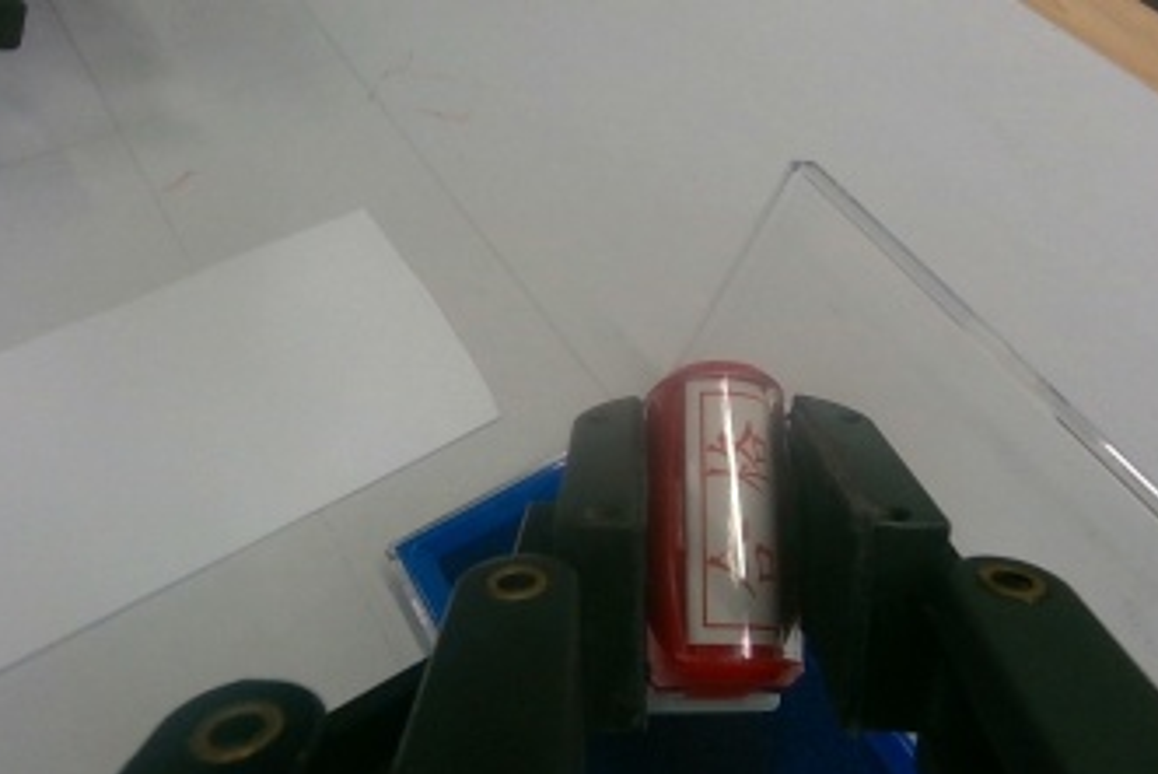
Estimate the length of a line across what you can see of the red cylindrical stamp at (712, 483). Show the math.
Real size ≈ 4.2 cm
Endpoints: (705, 362), (726, 694)
Size in pixels = √((726 - 705)² + (694 - 362)²) = 333 px
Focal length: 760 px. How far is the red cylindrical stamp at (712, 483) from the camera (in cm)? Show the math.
Depth = focal length × real size / size in pixels = 760 × 4.2 / 333 = 9.6 cm
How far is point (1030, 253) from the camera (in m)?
0.29
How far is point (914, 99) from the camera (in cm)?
33.3
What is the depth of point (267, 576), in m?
0.21
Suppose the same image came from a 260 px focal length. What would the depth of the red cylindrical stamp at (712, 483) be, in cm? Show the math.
Depth = focal length × real size / size in pixels = 260 × 4.2 / 333 = 3.3 cm
